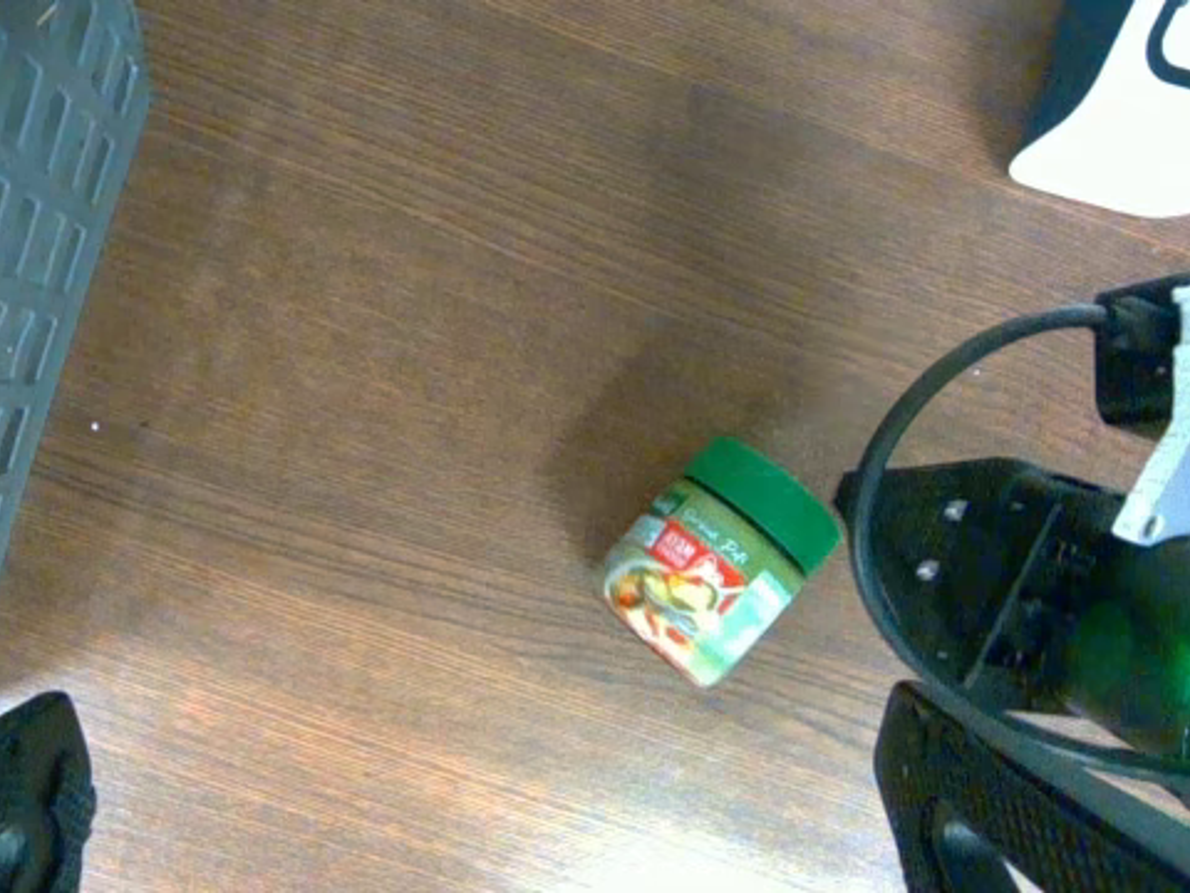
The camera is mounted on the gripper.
(1) Jaw opening for the green-lidded jar near (730, 542)? No need to be exact.
Solution: About 0.08 meters.
